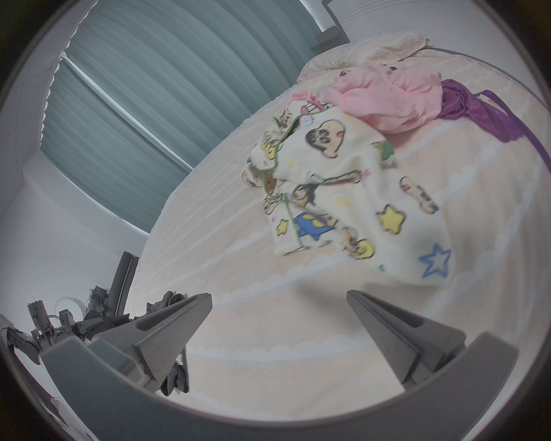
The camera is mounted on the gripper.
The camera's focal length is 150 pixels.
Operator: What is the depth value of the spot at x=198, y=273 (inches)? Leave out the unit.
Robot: 10.7
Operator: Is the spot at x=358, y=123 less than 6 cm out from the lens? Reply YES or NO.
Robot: NO.
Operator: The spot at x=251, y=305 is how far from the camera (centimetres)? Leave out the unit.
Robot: 16.7
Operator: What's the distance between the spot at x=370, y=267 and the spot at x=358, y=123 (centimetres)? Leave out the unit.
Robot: 14.9
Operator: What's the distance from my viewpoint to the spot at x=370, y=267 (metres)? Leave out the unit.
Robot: 0.115
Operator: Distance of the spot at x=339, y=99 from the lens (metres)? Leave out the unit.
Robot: 0.135
